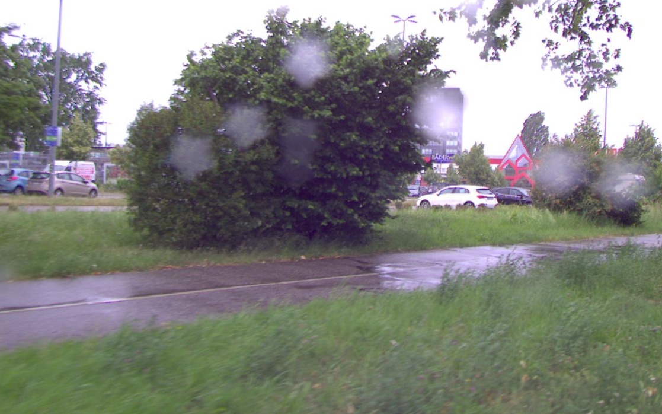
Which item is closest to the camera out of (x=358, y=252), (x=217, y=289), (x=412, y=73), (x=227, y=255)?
(x=217, y=289)

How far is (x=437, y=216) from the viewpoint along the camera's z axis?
20188mm

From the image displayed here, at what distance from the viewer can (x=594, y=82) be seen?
12.4 m

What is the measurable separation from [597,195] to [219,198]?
632 inches

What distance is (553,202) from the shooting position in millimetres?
21937

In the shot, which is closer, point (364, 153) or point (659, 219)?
point (364, 153)

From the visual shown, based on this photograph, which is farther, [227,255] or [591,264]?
[227,255]

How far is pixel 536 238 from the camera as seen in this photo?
16153mm

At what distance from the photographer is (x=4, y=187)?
1197 inches

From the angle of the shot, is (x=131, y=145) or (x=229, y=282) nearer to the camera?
(x=229, y=282)

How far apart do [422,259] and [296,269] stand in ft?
9.79

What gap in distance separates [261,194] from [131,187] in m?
2.70

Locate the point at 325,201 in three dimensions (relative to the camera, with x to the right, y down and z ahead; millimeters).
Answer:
(-111, -105, 12508)

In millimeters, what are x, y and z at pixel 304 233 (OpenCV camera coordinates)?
(-614, 606, 13728)

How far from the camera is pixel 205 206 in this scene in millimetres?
10841

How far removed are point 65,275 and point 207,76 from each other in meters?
5.55

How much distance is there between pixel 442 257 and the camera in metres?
11.7

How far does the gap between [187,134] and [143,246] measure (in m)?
2.27

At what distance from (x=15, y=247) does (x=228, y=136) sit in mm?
3948

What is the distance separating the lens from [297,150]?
12.5m

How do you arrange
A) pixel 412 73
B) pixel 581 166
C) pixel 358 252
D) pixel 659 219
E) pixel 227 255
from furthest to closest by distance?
pixel 659 219
pixel 581 166
pixel 412 73
pixel 358 252
pixel 227 255

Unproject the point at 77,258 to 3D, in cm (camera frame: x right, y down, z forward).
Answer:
(-366, 72, 866)

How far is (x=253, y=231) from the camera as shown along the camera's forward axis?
12.8 meters
